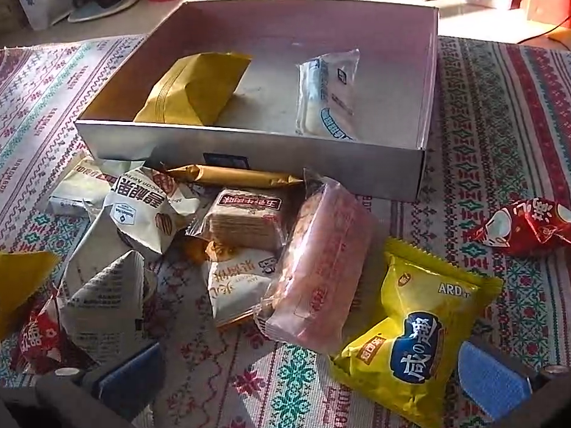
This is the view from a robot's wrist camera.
Input: Scanning the photo from top to bottom, which of the yellow packet near (x=193, y=88) or the red packet near (x=528, y=225) would you reach last?
Output: the red packet
Input: If a divider is placed between the yellow packet near (x=193, y=88) and the red packet near (x=528, y=225), on which side of it in the image does the red packet near (x=528, y=225) end up, right or left?
Output: right
Input: If the photo is flipped horizontally, on which side of the yellow packet near (x=193, y=88) would the pink packet near (x=325, y=267) appear: left or right?
Output: left
Input: A point one quarter of the way from the red packet near (x=528, y=225) toward the pink packet near (x=325, y=267) lies on which side of the red packet near (x=528, y=225), right or left?
Output: left
